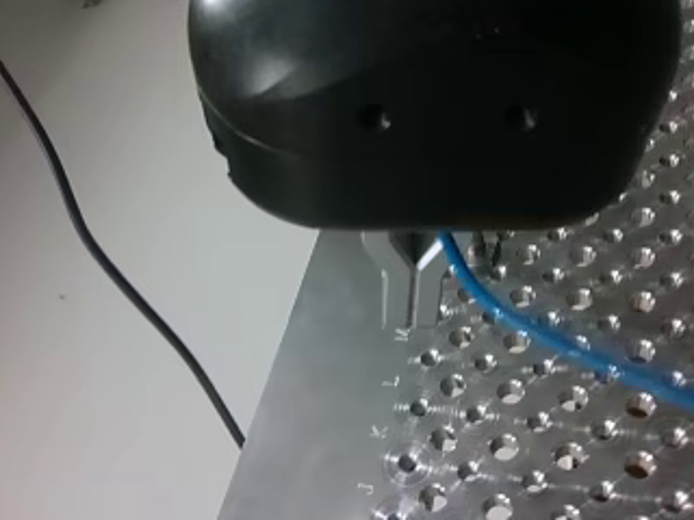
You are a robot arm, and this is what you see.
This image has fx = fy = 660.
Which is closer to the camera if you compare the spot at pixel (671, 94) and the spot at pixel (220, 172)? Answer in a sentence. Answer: Between the spot at pixel (671, 94) and the spot at pixel (220, 172), the one more in the foreground is the spot at pixel (671, 94).
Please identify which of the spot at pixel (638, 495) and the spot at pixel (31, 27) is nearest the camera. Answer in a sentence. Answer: In the comparison between the spot at pixel (638, 495) and the spot at pixel (31, 27), the closer to the camera is the spot at pixel (638, 495).
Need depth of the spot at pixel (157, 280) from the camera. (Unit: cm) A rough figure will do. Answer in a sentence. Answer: The camera depth at the spot at pixel (157, 280) is 132 cm.
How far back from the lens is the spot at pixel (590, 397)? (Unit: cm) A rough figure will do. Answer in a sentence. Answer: From the viewpoint of this photo, the spot at pixel (590, 397) is 21 cm away.
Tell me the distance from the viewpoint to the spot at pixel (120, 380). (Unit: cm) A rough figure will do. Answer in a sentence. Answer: The estimated depth of the spot at pixel (120, 380) from the camera is 119 cm.
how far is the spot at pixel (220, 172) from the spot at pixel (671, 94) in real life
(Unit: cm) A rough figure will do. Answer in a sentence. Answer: A string stretched from the spot at pixel (671, 94) to the spot at pixel (220, 172) would measure 127 cm.
